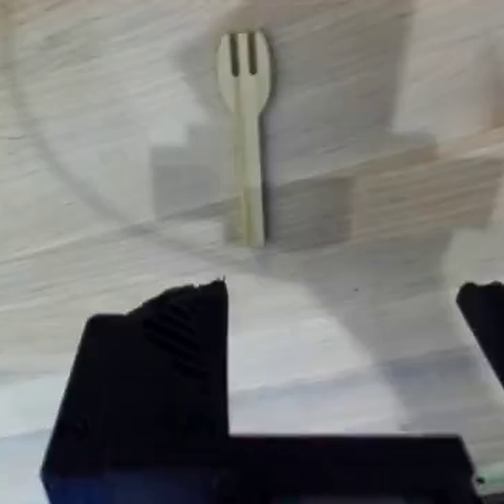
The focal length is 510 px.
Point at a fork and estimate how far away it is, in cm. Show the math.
Location: (245, 133)
Edge pixels: (244, 31), (244, 242)
Span in pixels = 242 - 31 = 211 px
Actual span ≈ 11.3 cm
Depth = focal length × actual span / span in pixels = 510 × 11.3 / 211 = 27.3 cm
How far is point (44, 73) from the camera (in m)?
0.260
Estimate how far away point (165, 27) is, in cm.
24.6
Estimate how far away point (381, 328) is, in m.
0.322
